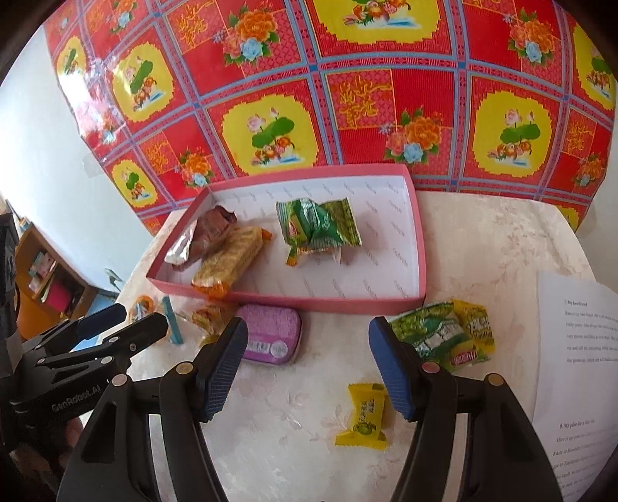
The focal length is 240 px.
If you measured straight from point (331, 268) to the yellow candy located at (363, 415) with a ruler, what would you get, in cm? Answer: 12.9 cm
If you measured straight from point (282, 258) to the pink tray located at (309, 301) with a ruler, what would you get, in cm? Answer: 7.6 cm
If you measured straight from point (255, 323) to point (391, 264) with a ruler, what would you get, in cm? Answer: 12.6 cm
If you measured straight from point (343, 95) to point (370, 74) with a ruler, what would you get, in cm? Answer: 3.7 cm
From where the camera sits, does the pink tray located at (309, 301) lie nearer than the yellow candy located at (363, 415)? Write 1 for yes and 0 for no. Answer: 0
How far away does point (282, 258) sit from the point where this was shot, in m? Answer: 0.235 m
